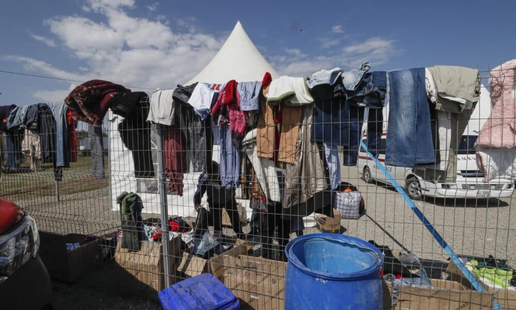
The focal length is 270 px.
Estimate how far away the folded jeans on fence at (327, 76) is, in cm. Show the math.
Edges: (306, 80), (341, 74)
Actual size ≈ 32.5 cm
Size in pixels = √((341 − 306)² + (80 − 74)²) = 36 px
Distance = focal length × actual size / size in pixels = 270 × 32.5 / 36 = 243.8 cm
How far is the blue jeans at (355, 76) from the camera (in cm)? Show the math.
Edges: (341, 80), (370, 66)
Actual size ≈ 29.2 cm
Size in pixels = √((370 − 341)² + (80 − 66)²) = 32 px
Distance = focal length × actual size / size in pixels = 270 × 29.2 / 32 = 246.4 cm
